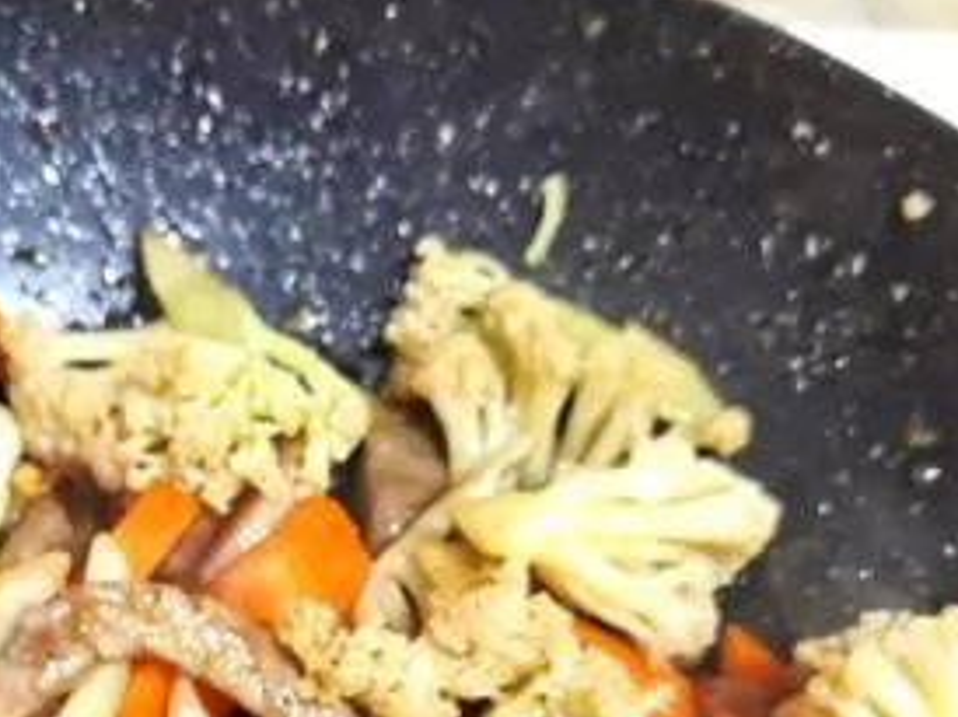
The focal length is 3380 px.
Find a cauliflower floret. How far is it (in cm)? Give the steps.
Pixel: (180, 410)
Edge pixels: (5, 382), (358, 442)
Size in the image = sqrt((358 - 5)^2 + (442 - 382)^2) = 358 px
True size ≈ 5.9 cm
Depth = focal length * true size / size in the image = 3380 * 5.9 / 358 = 55.7 cm
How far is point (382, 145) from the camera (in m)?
0.577
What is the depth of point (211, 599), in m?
0.557
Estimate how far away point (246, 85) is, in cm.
57.3
